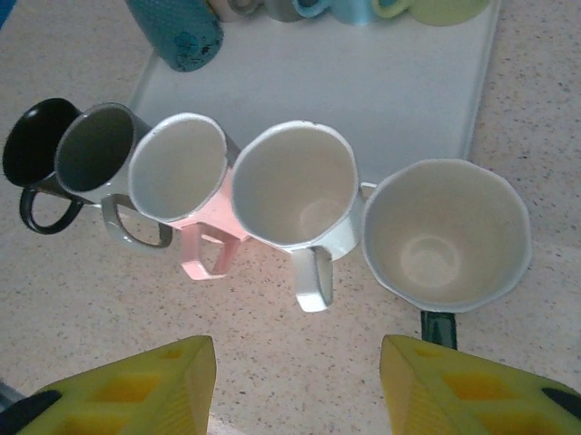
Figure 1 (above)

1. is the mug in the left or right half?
right
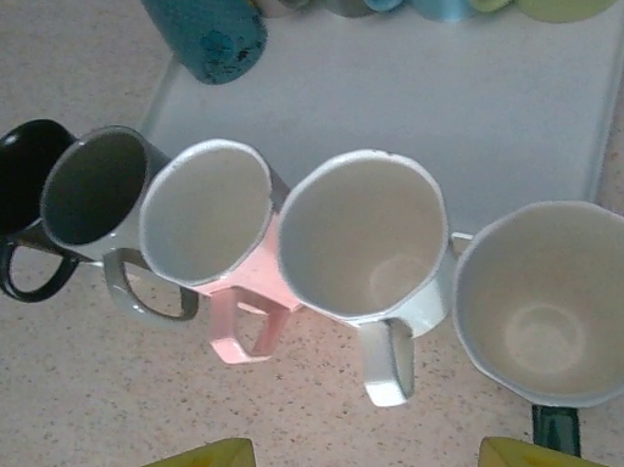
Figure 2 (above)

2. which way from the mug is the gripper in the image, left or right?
left
